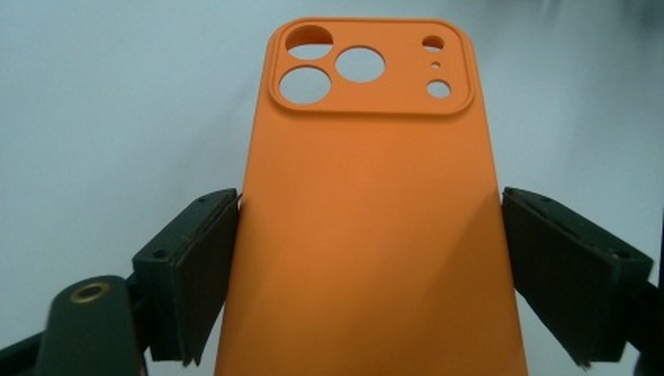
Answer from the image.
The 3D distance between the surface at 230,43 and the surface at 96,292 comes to 21.0 centimeters.
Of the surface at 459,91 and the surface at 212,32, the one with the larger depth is the surface at 212,32.
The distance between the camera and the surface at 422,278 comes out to 8.0 centimeters.
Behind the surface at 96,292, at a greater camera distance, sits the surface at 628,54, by 18.2 centimeters.
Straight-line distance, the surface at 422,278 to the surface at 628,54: 27.7 centimeters.
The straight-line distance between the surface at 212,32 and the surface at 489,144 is 21.5 centimeters.
